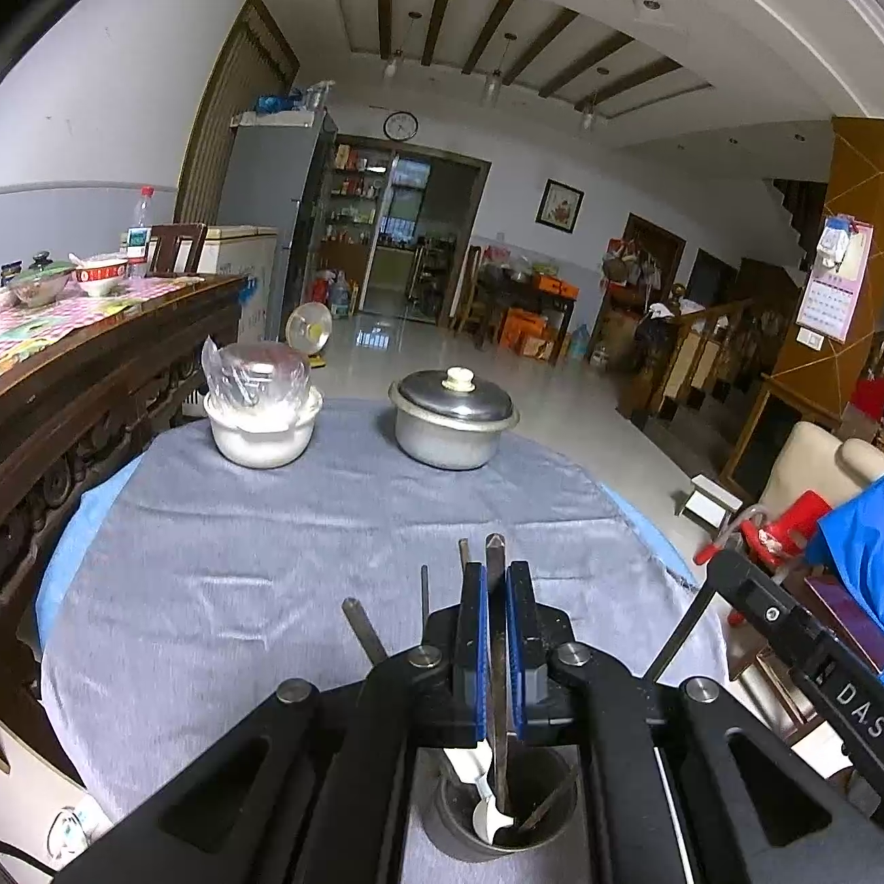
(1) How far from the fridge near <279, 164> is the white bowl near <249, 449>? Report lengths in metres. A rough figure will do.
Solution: They're about 2.70 m apart.
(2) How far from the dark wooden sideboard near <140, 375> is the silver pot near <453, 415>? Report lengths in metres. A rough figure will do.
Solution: They're about 0.50 m apart.
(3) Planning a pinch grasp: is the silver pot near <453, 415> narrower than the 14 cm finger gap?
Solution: No
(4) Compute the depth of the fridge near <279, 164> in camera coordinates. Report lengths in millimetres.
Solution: Approximately 1971 mm.
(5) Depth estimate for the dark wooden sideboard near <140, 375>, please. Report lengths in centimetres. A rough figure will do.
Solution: The camera is 46 cm from the dark wooden sideboard near <140, 375>.
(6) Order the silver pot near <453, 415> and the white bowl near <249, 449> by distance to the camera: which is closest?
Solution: The white bowl is nearer the lens.
